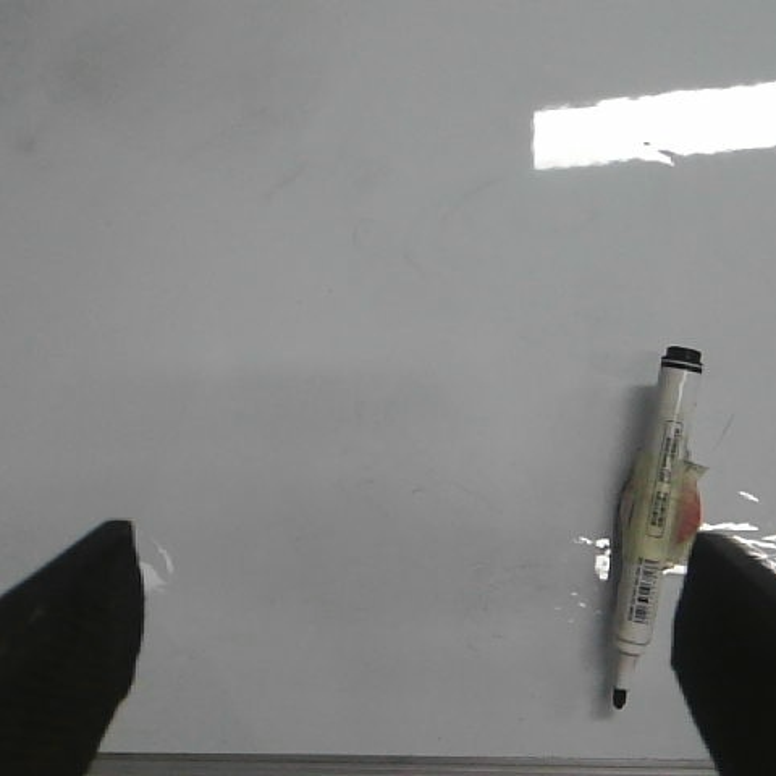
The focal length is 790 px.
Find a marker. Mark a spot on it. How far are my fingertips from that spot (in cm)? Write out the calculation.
Where the fingertips would meet: at (410, 582), depth ≈ 11.6 cm
Marker: at (658, 518), depth ≈ 29.9 cm
Ahead = object depth − fingertip depth = 29.9 − 11.6 = 18.3 cm
Right of the fingertips ≈ 9.2 cm
Down from the fingertips ≈ 2.8 cm
Straight-line distance = √(ahead² + right² + down²) = √(18.3² + 9.2² + 2.8²) = 20.7 cm
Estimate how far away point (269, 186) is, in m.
0.354
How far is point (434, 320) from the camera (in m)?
0.342
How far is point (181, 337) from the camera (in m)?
0.351
